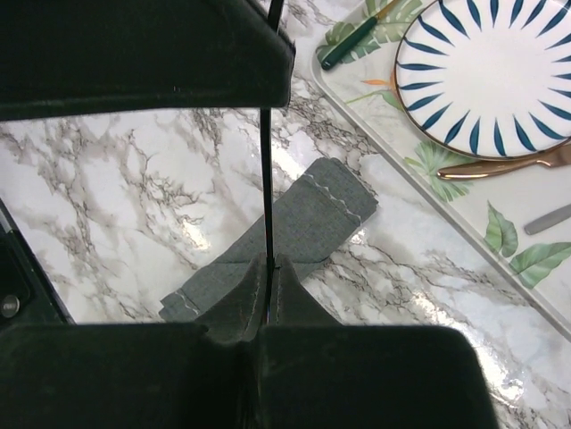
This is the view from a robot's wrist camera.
[INFO] the point at column 307, row 94 distance from lens: 42.6 cm.
[INFO] est. distance the point at column 52, row 27 to the green-handled fork at column 352, row 40: 40.3 cm.
[INFO] foreground pick, the point at column 519, row 228 vs the green-handled fork at column 352, row 40: The point at column 519, row 228.
[INFO] the point at column 307, row 94 ↔ the point at column 389, row 271 distance: 22.9 cm.
